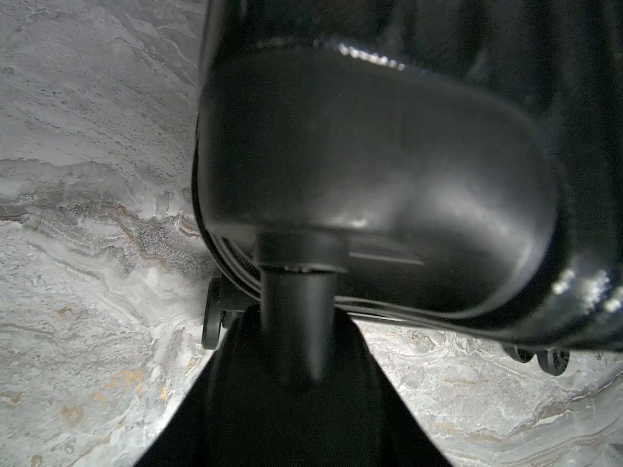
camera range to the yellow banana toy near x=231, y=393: not in the image
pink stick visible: false
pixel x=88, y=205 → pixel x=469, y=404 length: 43.9 centimeters
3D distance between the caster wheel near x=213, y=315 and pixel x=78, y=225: 13.4 centimeters
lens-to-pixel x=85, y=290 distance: 20.5 centimeters
